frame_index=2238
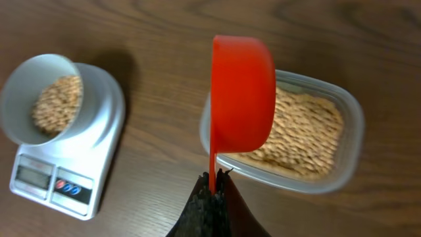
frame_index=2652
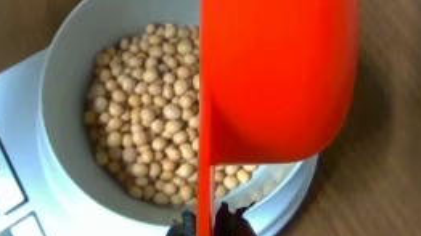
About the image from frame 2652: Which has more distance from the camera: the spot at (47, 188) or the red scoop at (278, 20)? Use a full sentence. Of the red scoop at (278, 20) and the spot at (47, 188), the more remote from the camera is the spot at (47, 188).
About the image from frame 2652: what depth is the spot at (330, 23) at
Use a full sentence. Seen from the camera, the spot at (330, 23) lies at a depth of 0.090 m.
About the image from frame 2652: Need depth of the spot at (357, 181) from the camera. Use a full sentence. The estimated depth of the spot at (357, 181) from the camera is 0.292 m.
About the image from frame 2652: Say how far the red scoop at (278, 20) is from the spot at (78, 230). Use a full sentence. The spot at (78, 230) lies at a distance from the red scoop at (278, 20) of about 0.206 m.
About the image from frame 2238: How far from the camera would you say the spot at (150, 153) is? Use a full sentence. Along the camera's viewing axis, the spot at (150, 153) is 0.320 m out.
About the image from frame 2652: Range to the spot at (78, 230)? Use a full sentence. The depth at the spot at (78, 230) is 0.265 m.
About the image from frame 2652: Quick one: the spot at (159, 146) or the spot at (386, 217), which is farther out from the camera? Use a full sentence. For the spot at (386, 217) versus the spot at (159, 146), the deeper object is the spot at (386, 217).
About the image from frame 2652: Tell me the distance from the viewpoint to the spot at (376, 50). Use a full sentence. From the look of it, the spot at (376, 50) is 0.312 m from the camera.
